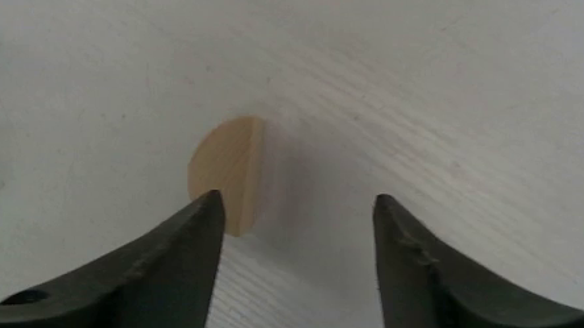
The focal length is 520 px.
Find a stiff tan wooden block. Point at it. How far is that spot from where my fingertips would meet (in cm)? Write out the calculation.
Where the fingertips would meet: pixel (297, 207), depth ≈ 14.9 cm
Stiff tan wooden block: pixel (223, 165), depth ≈ 18.3 cm
Ahead = object depth - fingertip depth = 18.3 - 14.9 = 3.4 cm
Right of the fingertips ≈ -2.8 cm
Down from the fingertips ≈ -1.1 cm
Distance = sqrt(ahead^2 + right^2 + down^2) = sqrt(3.4^2 + (-2.8)^2 + (-1.1)^2) = 4.5 cm
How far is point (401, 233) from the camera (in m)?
0.111
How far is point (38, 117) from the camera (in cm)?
21.4
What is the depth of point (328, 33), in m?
0.212
